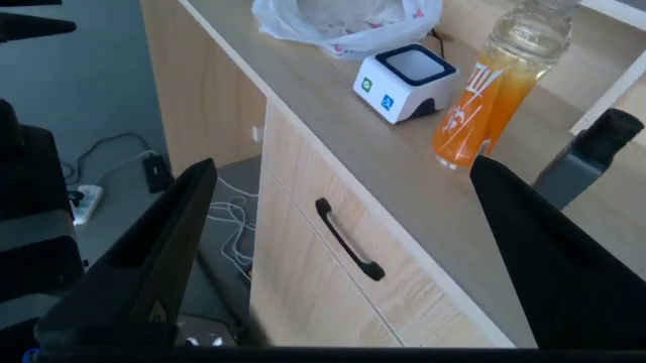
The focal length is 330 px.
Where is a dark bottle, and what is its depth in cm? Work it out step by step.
Pixel: (591, 156)
Edge pixels: (571, 140), (605, 171)
Span in pixels = √((605 − 571)² + (171 − 140)²) = 46 px
True span ≈ 4.0 cm
Depth = focal length × true span / span in pixels = 330 × 4.0 / 46 = 28.7 cm
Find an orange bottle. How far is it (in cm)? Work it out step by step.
Pixel: (485, 96)
Edge pixels: (478, 59), (528, 95)
Span in pixels = √((528 − 478)² + (95 − 59)²) = 62 px
True span ≈ 6.0 cm
Depth = focal length × true span / span in pixels = 330 × 6.0 / 62 = 31.9 cm
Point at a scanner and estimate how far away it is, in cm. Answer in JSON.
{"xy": [406, 82], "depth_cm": 42.1}
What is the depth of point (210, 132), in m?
1.53
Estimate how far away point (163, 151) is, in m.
1.70
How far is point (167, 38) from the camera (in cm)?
117.1
